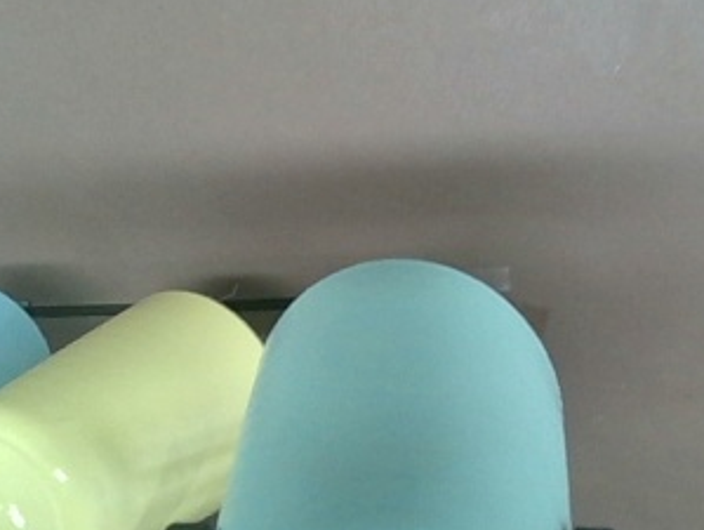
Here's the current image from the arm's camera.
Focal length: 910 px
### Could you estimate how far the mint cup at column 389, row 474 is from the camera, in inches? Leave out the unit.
5.1

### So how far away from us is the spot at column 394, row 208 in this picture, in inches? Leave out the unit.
14.9

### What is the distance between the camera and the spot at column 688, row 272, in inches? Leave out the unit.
14.3

